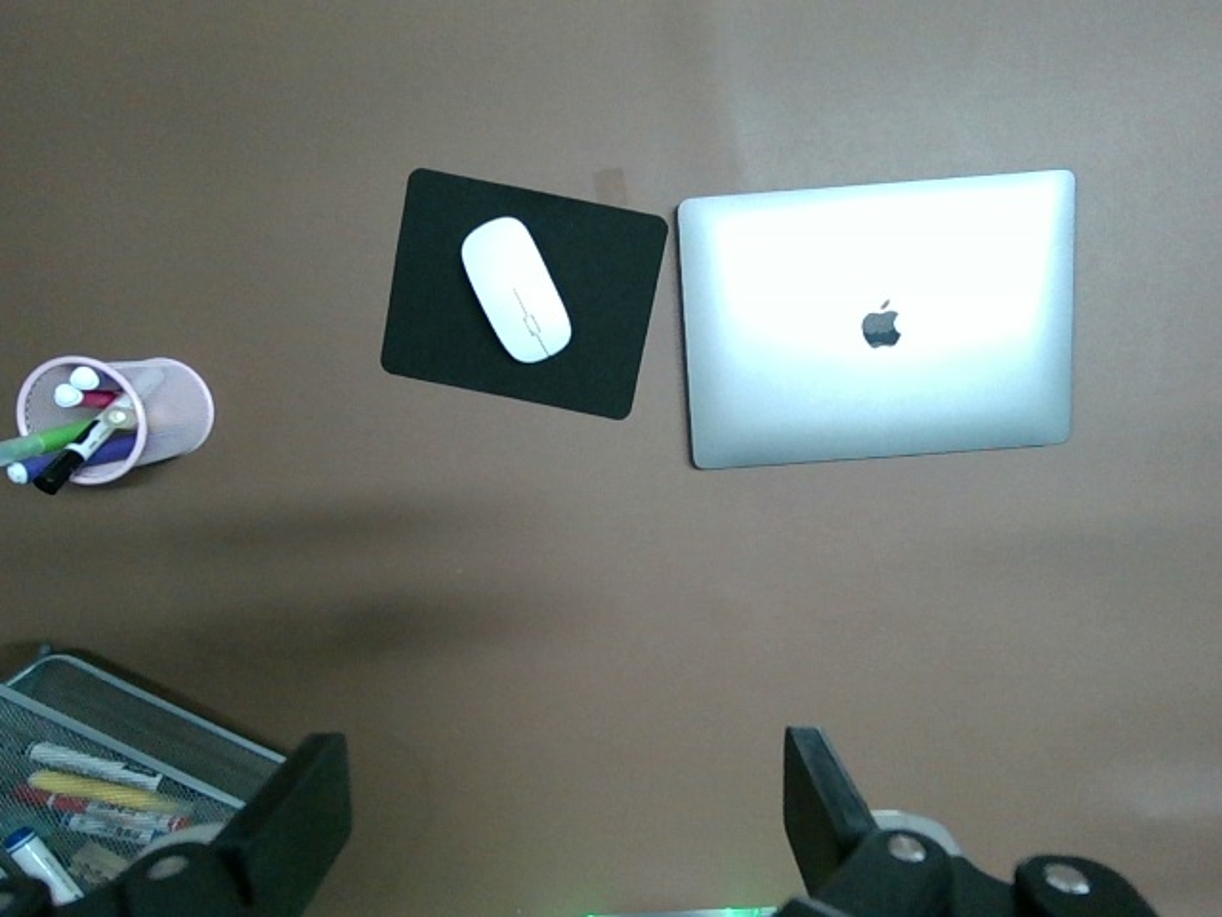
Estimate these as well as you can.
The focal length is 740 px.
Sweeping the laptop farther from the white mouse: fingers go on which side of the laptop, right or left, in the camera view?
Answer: left
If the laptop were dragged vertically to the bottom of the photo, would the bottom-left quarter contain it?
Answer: no
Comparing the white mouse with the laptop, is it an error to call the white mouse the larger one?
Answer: yes
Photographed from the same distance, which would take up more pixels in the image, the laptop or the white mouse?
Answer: the laptop
